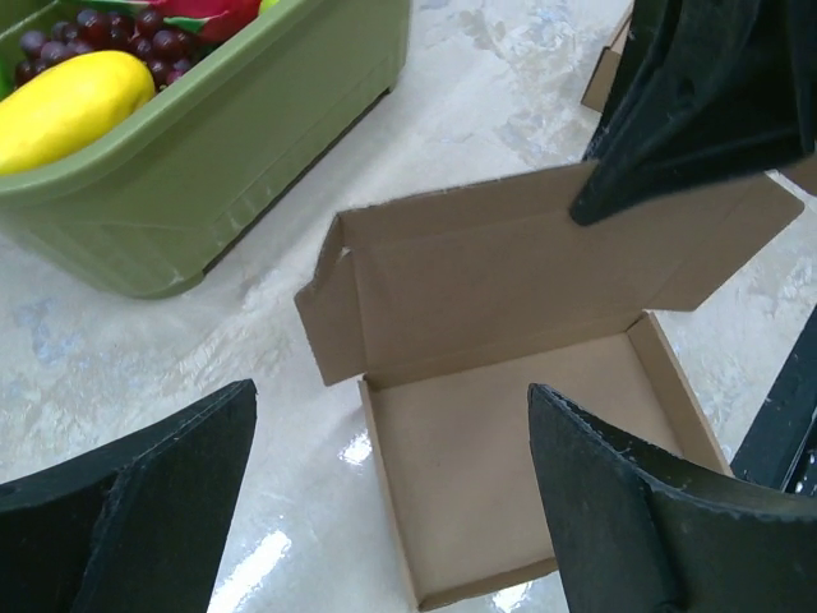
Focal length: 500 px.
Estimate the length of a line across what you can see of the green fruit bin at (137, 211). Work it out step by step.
Physical span ≈ 30.4 cm
Edge pixels: (51, 260), (406, 36)
Apparent span = √((406 − 51)² + (260 − 36)²) = 420 px
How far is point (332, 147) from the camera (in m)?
0.43
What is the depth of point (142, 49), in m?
0.38
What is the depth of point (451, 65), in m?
0.47
